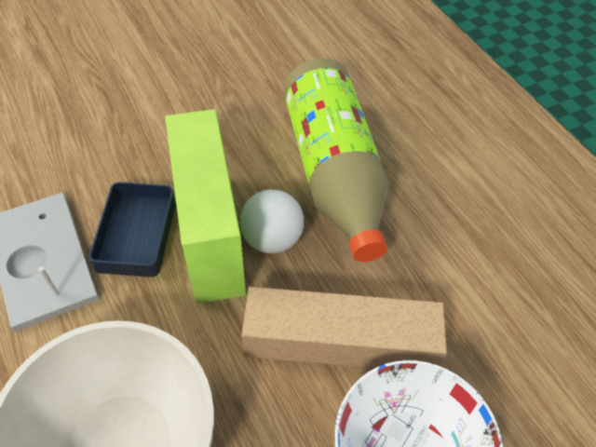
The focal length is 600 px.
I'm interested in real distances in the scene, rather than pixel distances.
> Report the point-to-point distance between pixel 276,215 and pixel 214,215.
69 millimeters
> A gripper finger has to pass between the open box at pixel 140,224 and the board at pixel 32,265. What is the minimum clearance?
4 millimeters
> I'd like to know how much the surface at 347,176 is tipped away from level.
30 degrees
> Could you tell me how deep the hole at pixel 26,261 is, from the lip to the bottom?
8 millimeters
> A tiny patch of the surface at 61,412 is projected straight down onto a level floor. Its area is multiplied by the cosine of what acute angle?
43 degrees
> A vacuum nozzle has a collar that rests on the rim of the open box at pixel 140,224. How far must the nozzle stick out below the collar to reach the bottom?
18 millimeters
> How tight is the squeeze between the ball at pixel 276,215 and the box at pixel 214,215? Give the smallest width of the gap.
6 millimeters
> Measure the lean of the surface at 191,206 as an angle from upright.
90 degrees
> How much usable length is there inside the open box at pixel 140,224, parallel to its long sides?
85 millimeters
